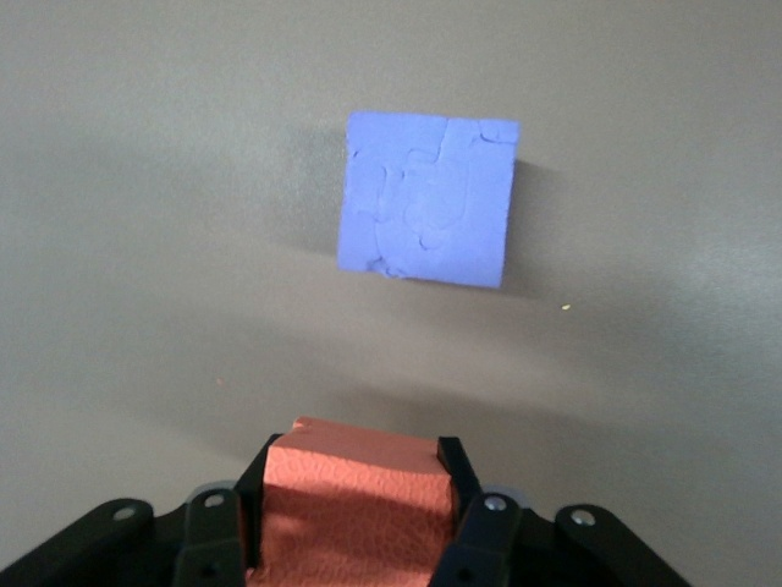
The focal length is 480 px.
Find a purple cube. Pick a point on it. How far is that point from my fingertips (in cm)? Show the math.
Where the fingertips would meet: pixel (365, 477), depth ≈ 16.4 cm
Purple cube: pixel (427, 197), depth ≈ 17.3 cm
Ahead = object depth − fingertip depth = 17.3 − 16.4 = 0.9 cm
Right of the fingertips ≈ 2.2 cm
Down from the fingertips ≈ -9.9 cm
Distance = √(ahead² + right² + down²) = √(0.9² + 2.2² + (-9.9)²) = 10.2 cm
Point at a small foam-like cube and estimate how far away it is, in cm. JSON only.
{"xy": [352, 503], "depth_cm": 12.8}
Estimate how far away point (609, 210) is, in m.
0.22
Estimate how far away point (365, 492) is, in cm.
12.9
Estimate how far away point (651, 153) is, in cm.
21.4
